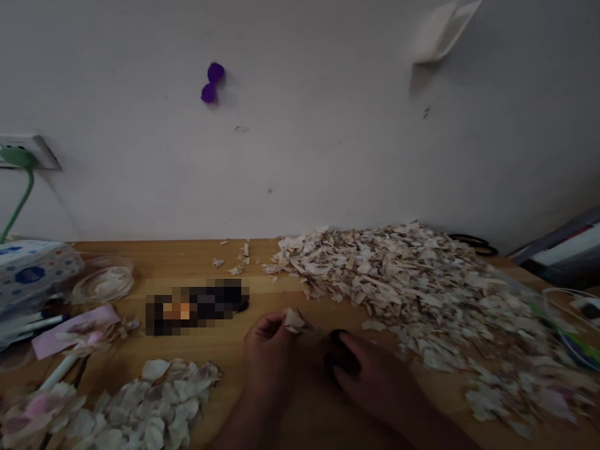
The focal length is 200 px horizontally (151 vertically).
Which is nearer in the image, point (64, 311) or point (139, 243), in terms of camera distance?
point (64, 311)

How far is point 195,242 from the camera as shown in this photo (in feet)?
1.56

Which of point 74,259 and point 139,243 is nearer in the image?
point 74,259

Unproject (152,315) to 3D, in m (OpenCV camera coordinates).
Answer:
(-0.238, 0.197, 0.278)

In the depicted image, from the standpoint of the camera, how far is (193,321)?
11.98 inches

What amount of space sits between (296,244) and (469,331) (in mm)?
362

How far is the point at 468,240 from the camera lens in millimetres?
736

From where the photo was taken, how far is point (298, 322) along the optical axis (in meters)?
0.28

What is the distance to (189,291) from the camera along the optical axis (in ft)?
0.99

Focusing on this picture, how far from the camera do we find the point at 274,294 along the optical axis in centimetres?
39.3

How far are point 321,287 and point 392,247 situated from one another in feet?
0.72

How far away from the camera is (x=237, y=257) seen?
45.6 cm

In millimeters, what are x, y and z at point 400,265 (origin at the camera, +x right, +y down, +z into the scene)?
(209, 117, 493)

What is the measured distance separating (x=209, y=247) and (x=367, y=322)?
0.38m

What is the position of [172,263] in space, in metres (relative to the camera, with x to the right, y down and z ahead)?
(-0.286, 0.117, 0.395)

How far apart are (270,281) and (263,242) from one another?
15.6cm

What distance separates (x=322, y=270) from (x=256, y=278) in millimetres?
149

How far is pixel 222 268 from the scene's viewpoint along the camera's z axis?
0.42m

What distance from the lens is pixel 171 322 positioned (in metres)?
0.29

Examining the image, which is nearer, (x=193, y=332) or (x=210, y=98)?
(x=210, y=98)

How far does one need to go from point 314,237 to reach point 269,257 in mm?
140
